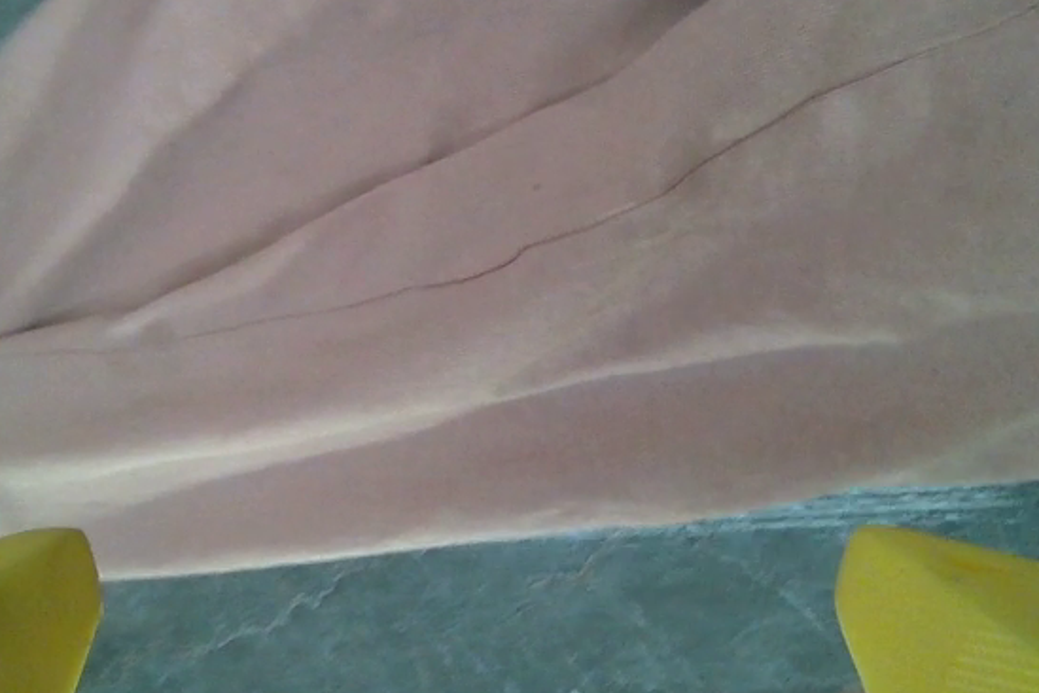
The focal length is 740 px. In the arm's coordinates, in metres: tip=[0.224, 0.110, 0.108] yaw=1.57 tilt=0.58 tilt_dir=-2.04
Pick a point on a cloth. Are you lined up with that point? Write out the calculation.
Cloth: at (441, 190)
Going straight down, the gripper lands at: (669, 363)
Offset right in the picture ~ -0.059 m
Offset up in the picture ~ 0.039 m
Picture right, in the arm's axes = (cos(yaw), sin(yaw)) = (cos(1.57), sin(1.57)) = (0.001, 1.000)
Picture up, in the arm's axes = (-sin(yaw), cos(yaw)) = (-1.000, 0.001)
Move = offset right * picture right + offset up * picture up = -0.059 * (0.001, 1.000) + 0.039 * (-1.000, 0.001) = (-0.039, -0.059) m
New position = tip + move = (0.224, 0.110) + (-0.039, -0.059) = (0.185, 0.051) m
Length of the move = sqrt((-0.039)**2 + (-0.059)**2) = 0.071 m
Lined up (within 0.02 m)? 0.071 >= 0.02, so no
